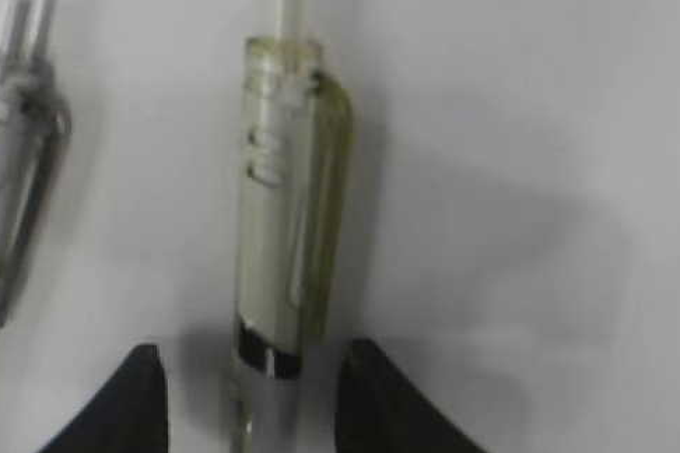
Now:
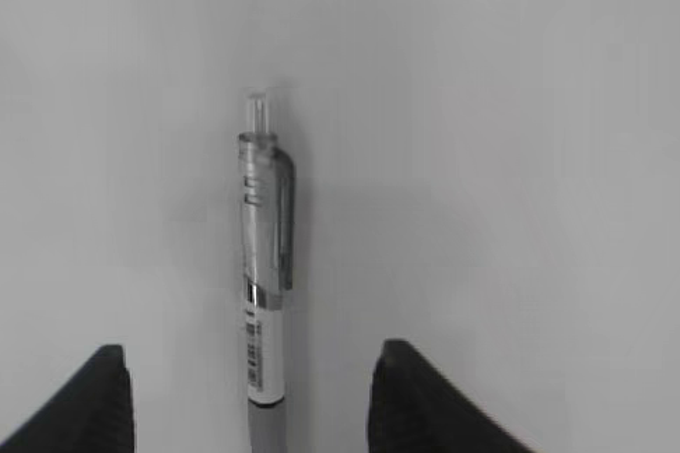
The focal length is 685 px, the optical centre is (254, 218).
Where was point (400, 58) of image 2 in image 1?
[308, 26]
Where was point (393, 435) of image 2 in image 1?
on the gripper
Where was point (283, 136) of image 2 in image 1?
[63, 78]
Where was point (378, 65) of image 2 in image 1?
[265, 22]
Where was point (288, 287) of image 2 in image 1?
out of view
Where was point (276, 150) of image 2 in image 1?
[32, 98]
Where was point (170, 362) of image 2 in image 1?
out of view
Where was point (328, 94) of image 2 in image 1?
[161, 37]
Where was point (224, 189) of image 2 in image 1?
out of view
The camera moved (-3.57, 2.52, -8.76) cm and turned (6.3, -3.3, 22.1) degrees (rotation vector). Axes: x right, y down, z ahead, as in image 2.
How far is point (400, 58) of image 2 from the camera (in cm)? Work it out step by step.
Same point in image 1: (308, 26)
Lens distortion: small
With the camera's turn undone = (308, 26) rotated by (-6.3, 3.3, -22.1) degrees = (285, 89)
Parallax in x = 285 - 400 = -115 px
Pixels from centre = 285 - 254 = 31 px
Depth = (focal length * move right - pixels from centre * move ahead) / parallax = (685 * (-3.57) - 31 * (-8.76)) / (-115) = (-2445.45 - (-271.56)) / (-115) = -2173.89 / (-115) = 18.9 cm
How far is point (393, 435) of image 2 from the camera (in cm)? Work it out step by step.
Same point in image 1: it moves with the camera, so can't triangulate
Depth ≈ 10.3 cm
